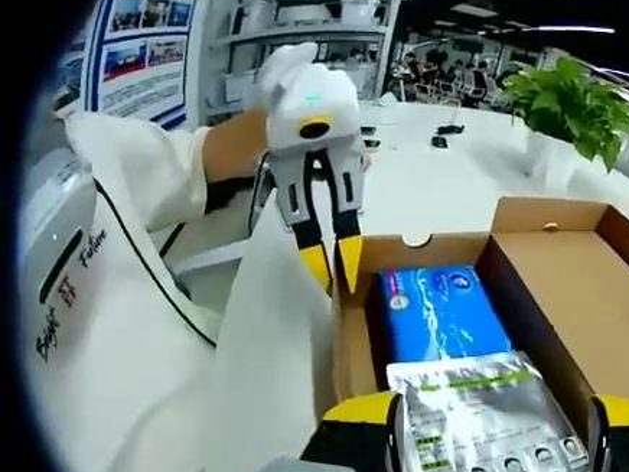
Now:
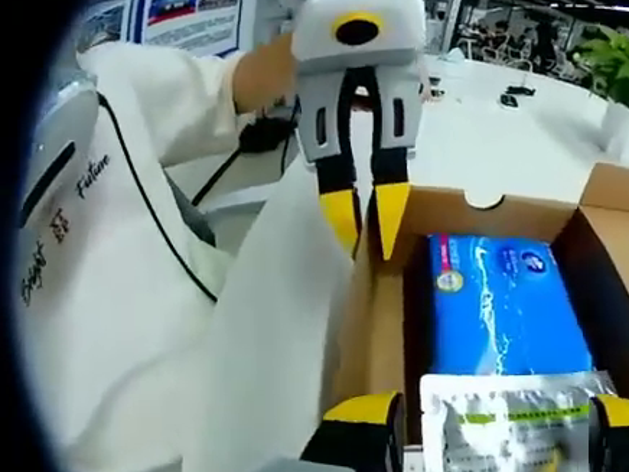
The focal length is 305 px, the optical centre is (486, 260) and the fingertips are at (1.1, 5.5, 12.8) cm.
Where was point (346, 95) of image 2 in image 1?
[308, 172]
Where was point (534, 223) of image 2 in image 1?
[458, 251]
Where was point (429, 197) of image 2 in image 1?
[376, 243]
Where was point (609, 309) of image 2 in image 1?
[521, 309]
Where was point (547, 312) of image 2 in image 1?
[473, 315]
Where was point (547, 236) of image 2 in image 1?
[470, 260]
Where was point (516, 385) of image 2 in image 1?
[454, 365]
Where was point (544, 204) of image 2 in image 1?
[464, 236]
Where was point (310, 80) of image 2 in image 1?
[281, 162]
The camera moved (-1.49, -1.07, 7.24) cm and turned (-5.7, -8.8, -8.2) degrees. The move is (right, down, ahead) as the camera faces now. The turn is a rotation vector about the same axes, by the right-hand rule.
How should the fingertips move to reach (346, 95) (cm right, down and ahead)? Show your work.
In image 1: (308, 172)
Lens distortion: too large to triangulate
Depth: about 15.6 cm
Right of the camera: about -8.8 cm
Down from the camera: about -10.3 cm
Offset = (right, down, depth) - fingertips = (-8.8, -10.3, 15.6) - (1.1, 5.5, 12.8) = (-9.9, -15.8, 2.8) cm
Is that point where the fingertips would close? no
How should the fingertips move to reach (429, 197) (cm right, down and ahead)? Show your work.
In image 1: (376, 243)
Lens distortion: small
With the camera's turn undone = (376, 243) rotated by (5.7, 8.8, 8.2) degrees = (431, 202)
Disparity in y = 202 - 197 = 5 px, too small to triangulate
Depth: about 20.0 cm
Right of the camera: about -3.9 cm
Down from the camera: about -4.3 cm
Offset = (right, down, depth) - fingertips = (-3.9, -4.3, 20.0) - (1.1, 5.5, 12.8) = (-5.0, -9.8, 7.2) cm
Is that point where the fingertips would close? no
